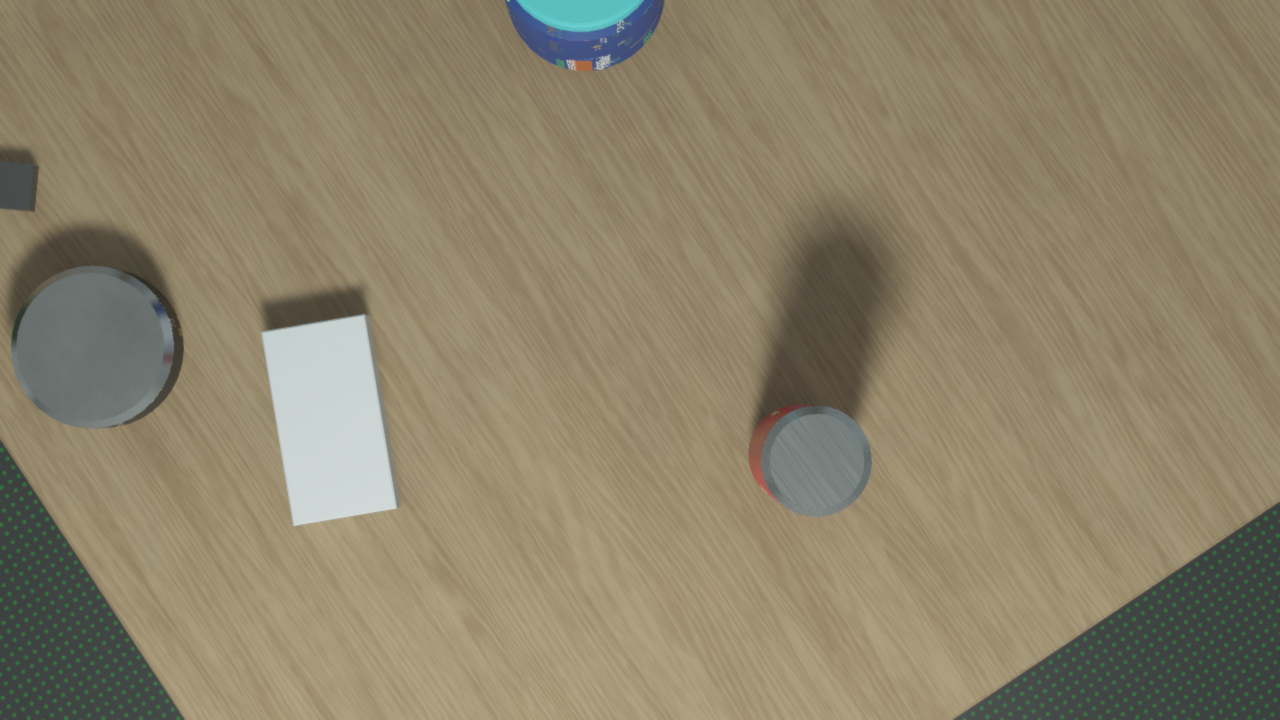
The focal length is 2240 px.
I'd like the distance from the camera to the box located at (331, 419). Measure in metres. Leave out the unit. 1.177
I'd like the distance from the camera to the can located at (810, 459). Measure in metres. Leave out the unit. 1.066
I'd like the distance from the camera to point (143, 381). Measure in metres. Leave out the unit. 1.166
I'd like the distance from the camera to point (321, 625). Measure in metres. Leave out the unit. 1.198
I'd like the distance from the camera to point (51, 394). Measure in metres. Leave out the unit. 1.166
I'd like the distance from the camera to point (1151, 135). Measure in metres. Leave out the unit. 1.203
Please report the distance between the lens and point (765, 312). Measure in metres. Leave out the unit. 1.201
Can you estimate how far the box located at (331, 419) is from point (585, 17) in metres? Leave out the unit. 0.258
